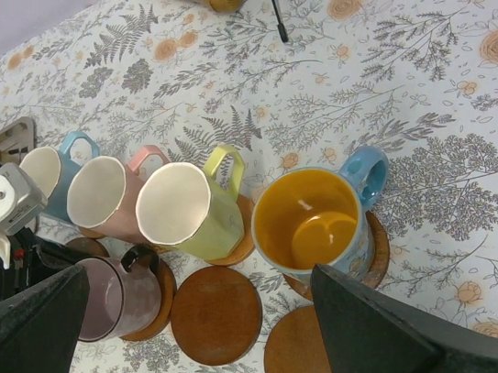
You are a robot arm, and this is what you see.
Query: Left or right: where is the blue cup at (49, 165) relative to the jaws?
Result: left
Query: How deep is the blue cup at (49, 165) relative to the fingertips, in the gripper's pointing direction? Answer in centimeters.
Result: 28.3 centimeters
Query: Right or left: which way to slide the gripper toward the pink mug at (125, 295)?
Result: left
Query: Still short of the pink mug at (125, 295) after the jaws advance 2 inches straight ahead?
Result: yes
